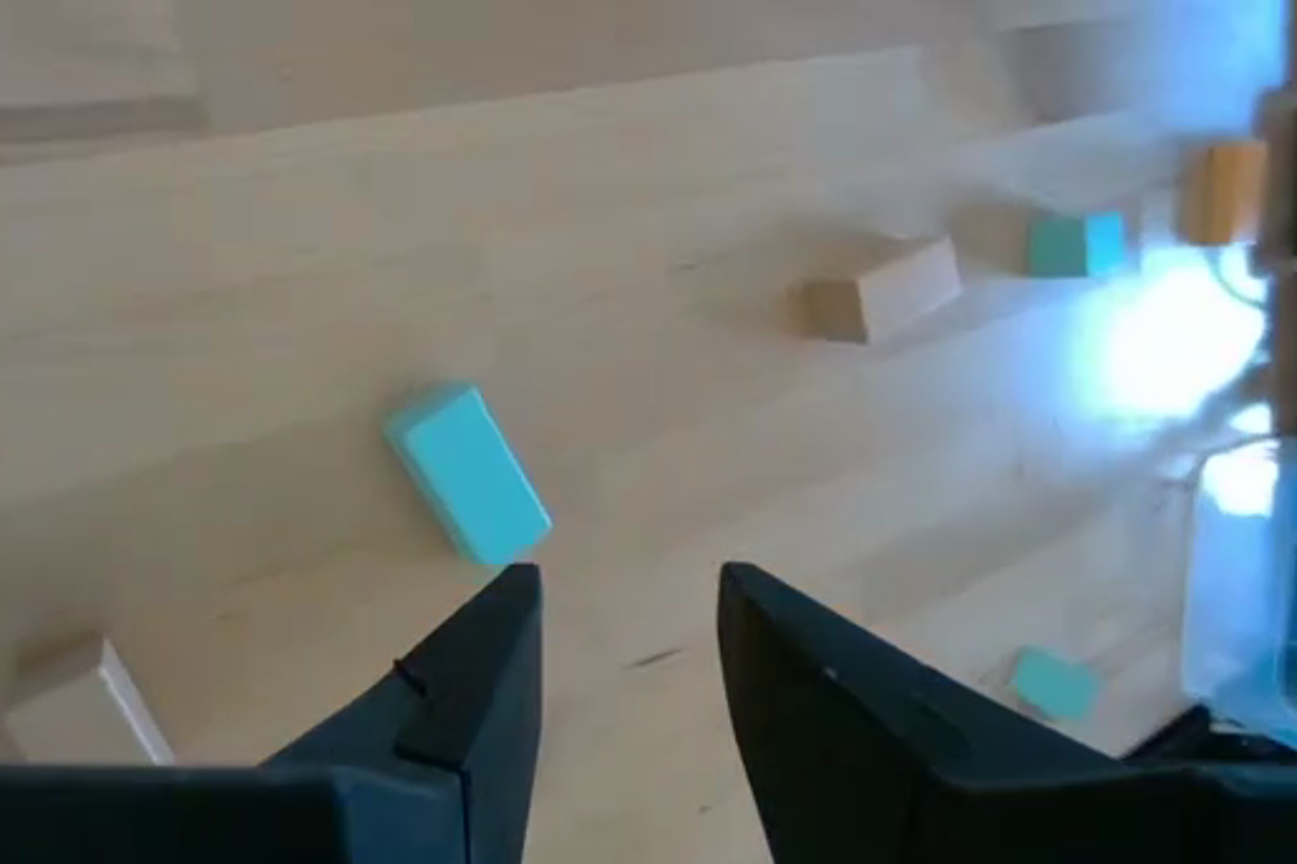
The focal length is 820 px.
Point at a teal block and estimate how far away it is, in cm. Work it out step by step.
Location: (447, 439)
Opposite edges: (428, 503), (511, 451)
Size in pixels = √((511 - 428)² + (503 - 451)²) = 98 px
Physical size ≈ 3.4 cm
Depth = focal length × physical size / size in pixels = 820 × 3.4 / 98 = 28.4 cm
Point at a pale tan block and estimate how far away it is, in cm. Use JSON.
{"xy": [76, 719], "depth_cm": 24.5}
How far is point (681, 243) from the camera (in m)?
0.331
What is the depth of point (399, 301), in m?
0.286
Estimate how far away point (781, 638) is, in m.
0.081
